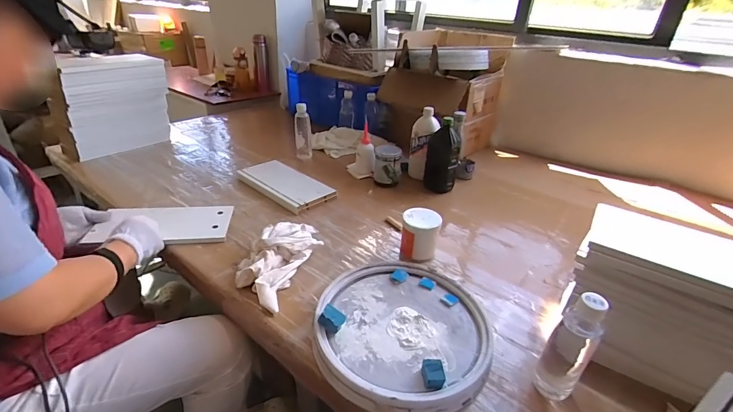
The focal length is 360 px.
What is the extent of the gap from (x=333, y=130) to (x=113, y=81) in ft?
2.518

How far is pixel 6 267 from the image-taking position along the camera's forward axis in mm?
463

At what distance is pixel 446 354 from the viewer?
589mm

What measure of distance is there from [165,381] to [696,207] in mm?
1700

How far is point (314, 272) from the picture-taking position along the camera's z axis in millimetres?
781

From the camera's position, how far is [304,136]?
130.1cm

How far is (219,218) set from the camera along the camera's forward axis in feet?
3.043

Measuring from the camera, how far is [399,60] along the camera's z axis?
1.370 meters

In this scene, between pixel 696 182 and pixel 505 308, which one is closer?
pixel 505 308

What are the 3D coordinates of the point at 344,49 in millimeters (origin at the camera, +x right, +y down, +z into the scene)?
(-91, -652, 1504)

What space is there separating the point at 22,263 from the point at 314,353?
0.419 m

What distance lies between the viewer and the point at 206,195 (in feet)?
3.442

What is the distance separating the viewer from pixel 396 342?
0.603 metres

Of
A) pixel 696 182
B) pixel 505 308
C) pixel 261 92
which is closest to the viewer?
pixel 505 308

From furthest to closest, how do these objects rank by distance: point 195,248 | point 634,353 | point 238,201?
point 238,201, point 195,248, point 634,353

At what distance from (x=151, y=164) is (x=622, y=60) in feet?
6.173

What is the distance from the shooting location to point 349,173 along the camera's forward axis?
1.276m

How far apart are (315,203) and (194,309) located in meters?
0.725

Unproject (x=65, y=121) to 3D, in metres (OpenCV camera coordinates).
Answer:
(-0.953, -0.266, 1.148)

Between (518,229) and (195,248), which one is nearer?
(195,248)

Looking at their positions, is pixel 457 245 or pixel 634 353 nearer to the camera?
pixel 634 353

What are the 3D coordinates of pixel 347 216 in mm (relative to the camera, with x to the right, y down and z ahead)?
(-54, 29, 1038)

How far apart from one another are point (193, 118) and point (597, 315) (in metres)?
1.894
